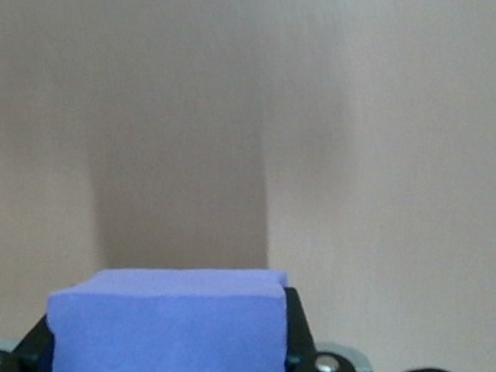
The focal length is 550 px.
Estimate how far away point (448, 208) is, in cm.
21.0
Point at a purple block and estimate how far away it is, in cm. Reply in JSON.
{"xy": [171, 355], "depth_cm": 12.4}
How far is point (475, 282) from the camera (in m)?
0.208
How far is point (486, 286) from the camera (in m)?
0.208
